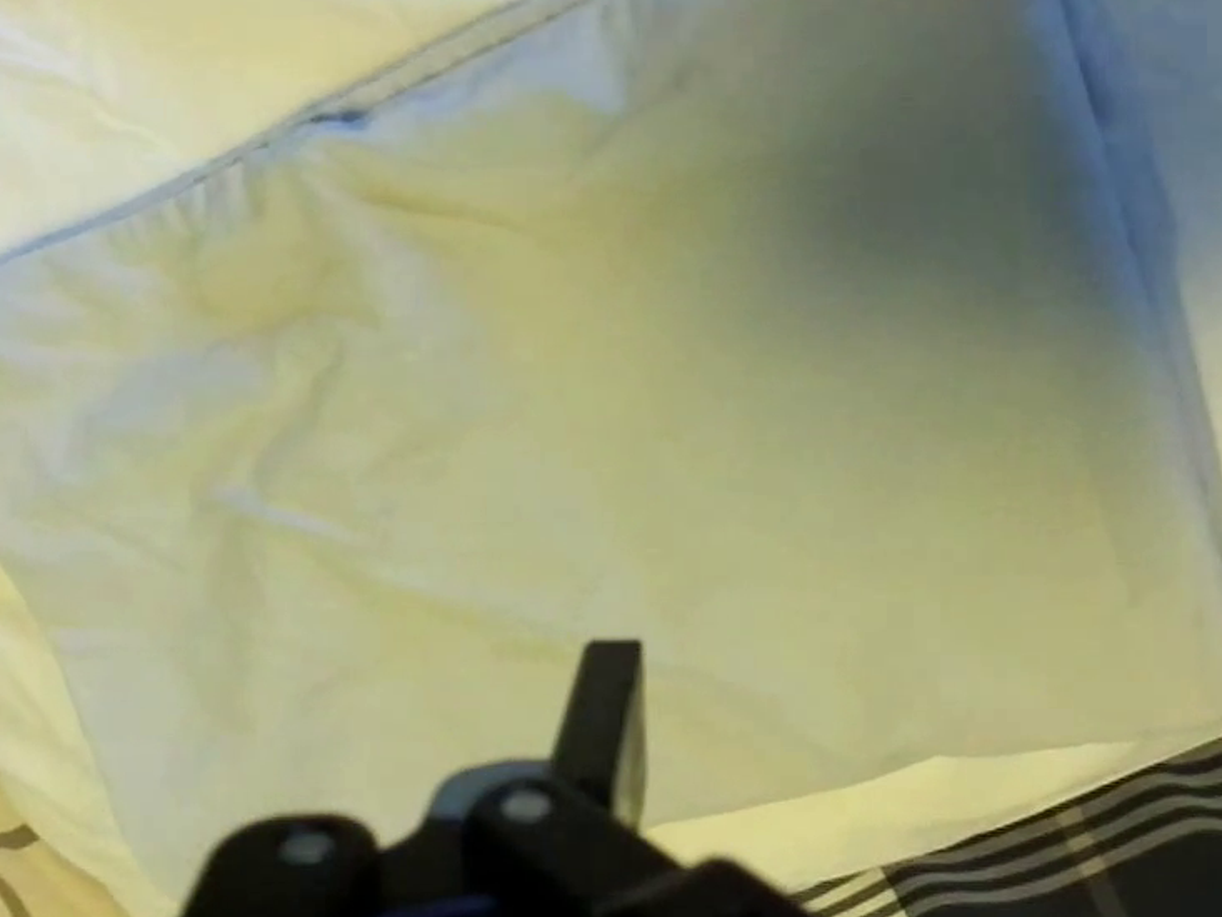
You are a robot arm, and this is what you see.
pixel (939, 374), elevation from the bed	89 mm
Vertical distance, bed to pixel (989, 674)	87 mm
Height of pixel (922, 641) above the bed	87 mm
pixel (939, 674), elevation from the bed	87 mm
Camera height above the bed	410 mm
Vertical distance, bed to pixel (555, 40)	89 mm
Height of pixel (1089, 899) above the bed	0 mm
